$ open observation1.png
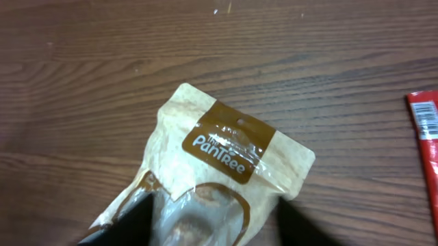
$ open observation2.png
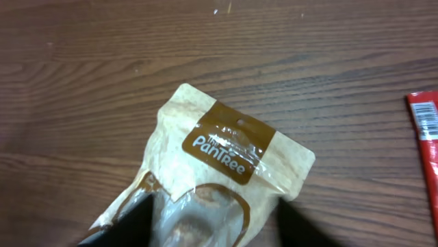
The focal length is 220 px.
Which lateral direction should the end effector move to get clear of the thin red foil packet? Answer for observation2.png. left
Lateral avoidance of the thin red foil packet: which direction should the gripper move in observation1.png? left
